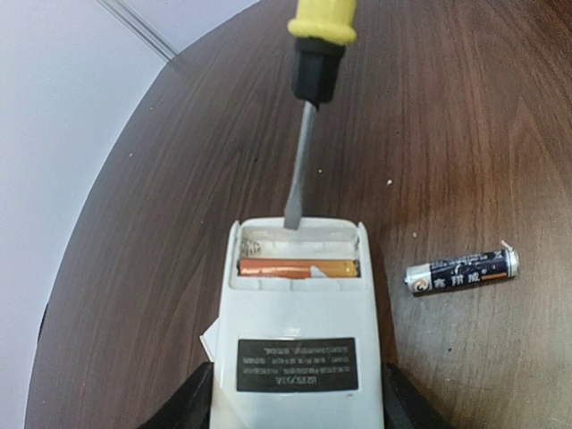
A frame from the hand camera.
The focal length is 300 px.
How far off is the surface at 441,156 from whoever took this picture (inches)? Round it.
It's about 5 in away.
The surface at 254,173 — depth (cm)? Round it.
The camera is 20 cm from the surface at 254,173.
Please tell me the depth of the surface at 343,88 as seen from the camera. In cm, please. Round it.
It's about 19 cm away.
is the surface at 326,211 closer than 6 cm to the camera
No.
